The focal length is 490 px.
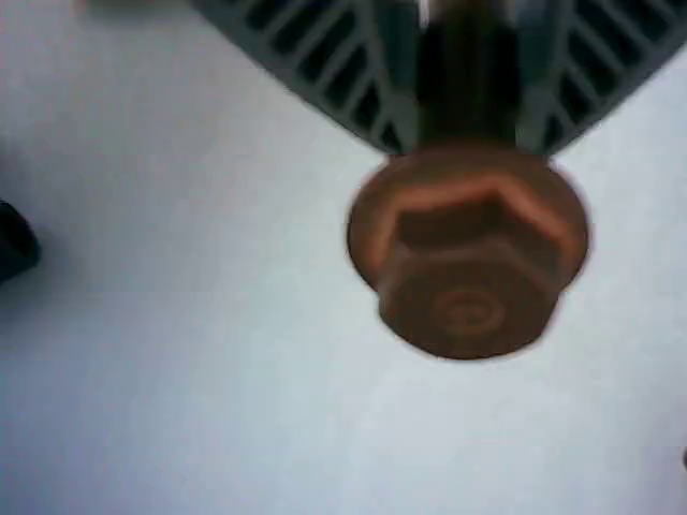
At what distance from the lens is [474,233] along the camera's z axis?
0.184ft

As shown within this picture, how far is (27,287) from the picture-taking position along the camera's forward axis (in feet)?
0.759

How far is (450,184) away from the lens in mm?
60

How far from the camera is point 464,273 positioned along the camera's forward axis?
0.187 ft
